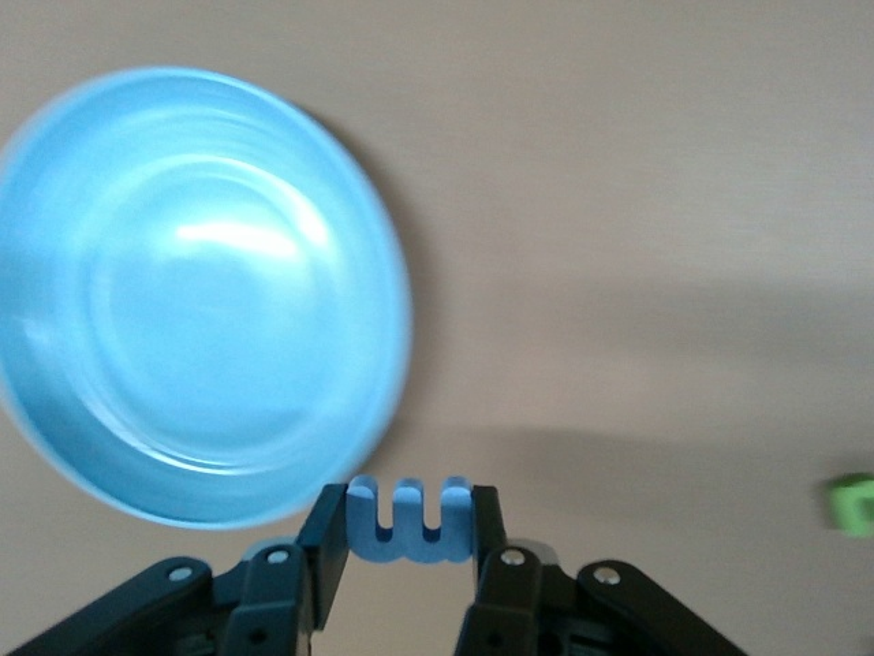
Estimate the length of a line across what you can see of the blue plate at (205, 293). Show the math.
Physical size ≈ 19.6 cm
Edges: (205, 71), (205, 526)
Size in the image = 526 - 71 = 455 px
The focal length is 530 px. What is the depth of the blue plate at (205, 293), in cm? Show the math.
Depth = focal length · physical size / size in the image = 530 · 19.6 / 455 = 22.8 cm
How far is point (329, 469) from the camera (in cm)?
23.0
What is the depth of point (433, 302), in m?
0.239
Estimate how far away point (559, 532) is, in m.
0.250
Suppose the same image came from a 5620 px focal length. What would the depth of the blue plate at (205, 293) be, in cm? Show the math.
Depth = focal length · physical size / size in the image = 5620 · 19.6 / 455 = 242.1 cm
